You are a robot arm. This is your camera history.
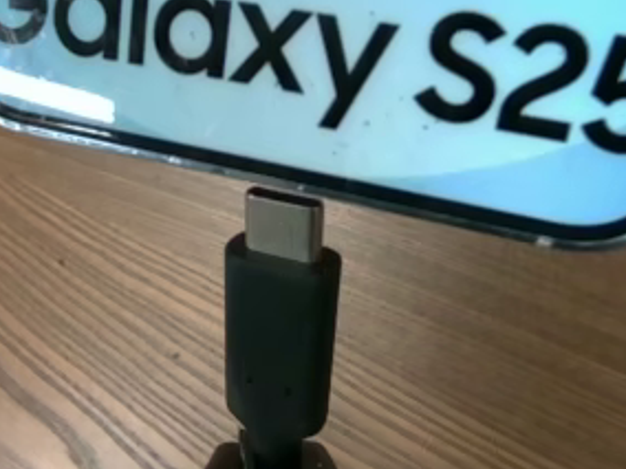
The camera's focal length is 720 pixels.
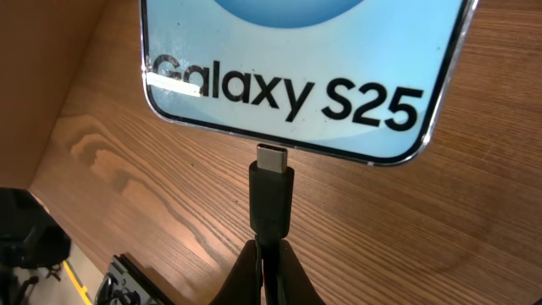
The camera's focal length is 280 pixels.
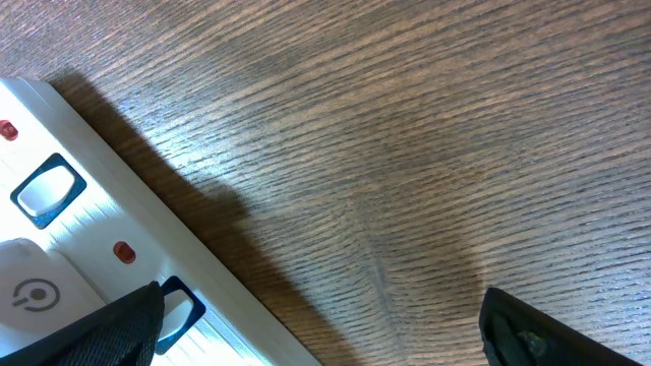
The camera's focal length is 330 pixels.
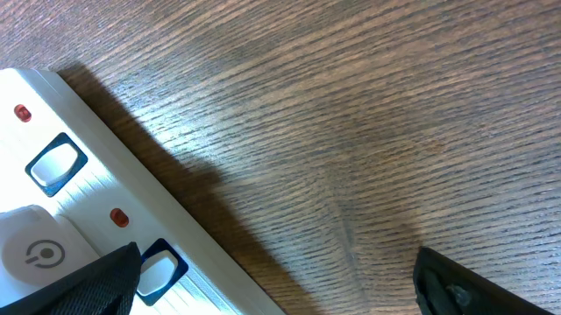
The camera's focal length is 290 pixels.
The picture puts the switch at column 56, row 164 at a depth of 105 millimetres.
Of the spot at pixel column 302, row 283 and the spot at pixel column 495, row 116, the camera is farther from the spot at pixel column 302, row 283.
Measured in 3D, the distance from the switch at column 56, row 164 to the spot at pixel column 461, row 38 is 144 millimetres.
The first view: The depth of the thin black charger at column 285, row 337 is 84 millimetres.
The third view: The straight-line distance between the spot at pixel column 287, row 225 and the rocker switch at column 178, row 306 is 41 millimetres.
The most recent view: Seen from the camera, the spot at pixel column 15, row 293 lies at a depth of 83 millimetres.
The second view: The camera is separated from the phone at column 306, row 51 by 59 millimetres.
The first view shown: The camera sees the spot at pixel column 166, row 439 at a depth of 388 millimetres.
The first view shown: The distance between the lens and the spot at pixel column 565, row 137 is 61 millimetres.
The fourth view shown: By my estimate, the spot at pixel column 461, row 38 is 83 millimetres from the camera.
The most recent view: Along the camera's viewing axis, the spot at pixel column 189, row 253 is 102 millimetres out.
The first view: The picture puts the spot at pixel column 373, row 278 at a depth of 361 millimetres.
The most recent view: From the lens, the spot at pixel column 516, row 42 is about 80 millimetres away.
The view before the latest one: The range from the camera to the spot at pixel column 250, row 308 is 110 millimetres.
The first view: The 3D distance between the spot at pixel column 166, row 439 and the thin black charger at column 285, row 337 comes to 329 millimetres.
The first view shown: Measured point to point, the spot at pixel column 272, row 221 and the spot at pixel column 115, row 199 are 372 millimetres apart.
